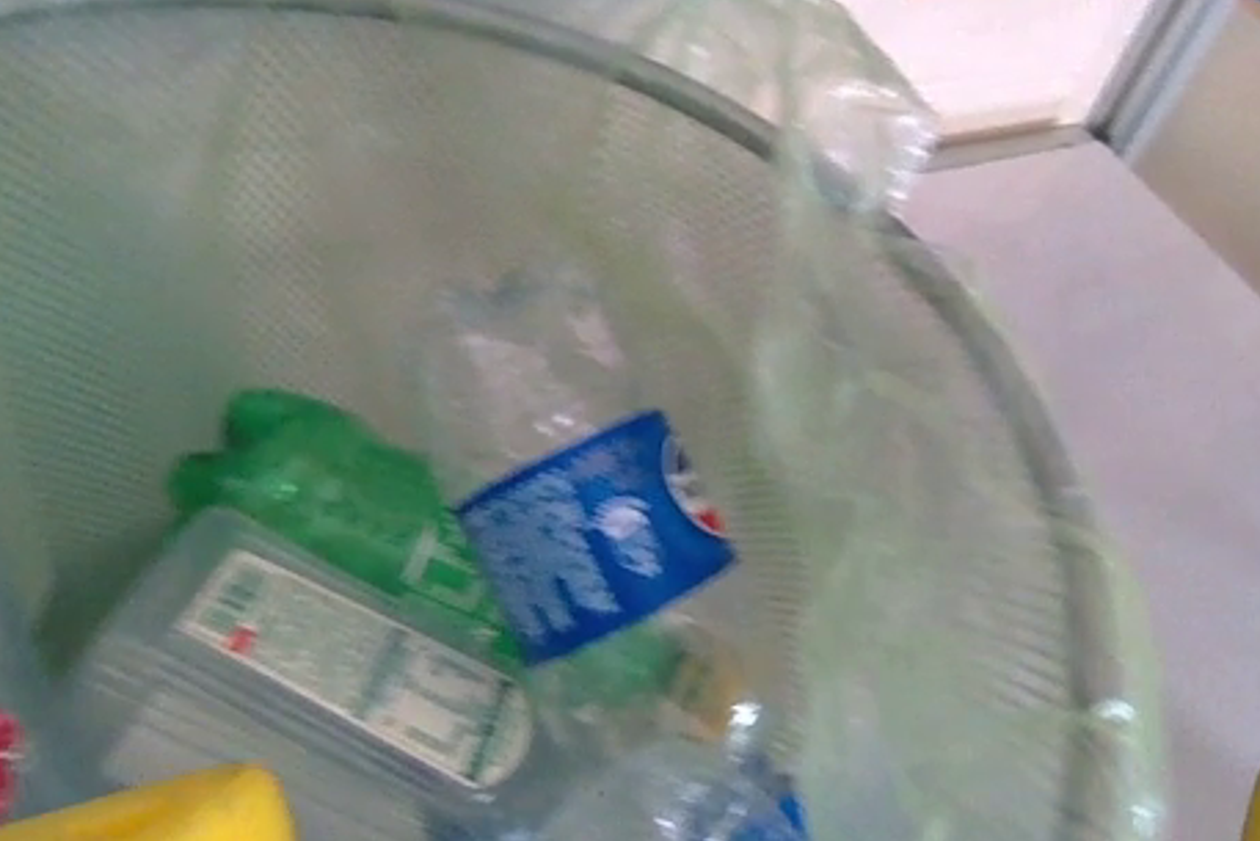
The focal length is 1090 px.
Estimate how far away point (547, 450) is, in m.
0.252
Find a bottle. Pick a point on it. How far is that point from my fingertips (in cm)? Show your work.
Where the fingertips would meet: pixel (766, 818), depth ≈ 9.4 cm
Bottle: pixel (591, 525), depth ≈ 24.5 cm
Forward = object depth − fingertip depth = 24.5 − 9.4 = 15.1 cm
Right of the fingertips ≈ -3.7 cm
Down from the fingertips ≈ -1.0 cm
Total distance = √(forward² + right² + down²) = √(15.1² + (-3.7)² + (-1.0)²) = 15.6 cm
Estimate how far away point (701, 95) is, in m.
0.248
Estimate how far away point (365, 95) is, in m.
0.250
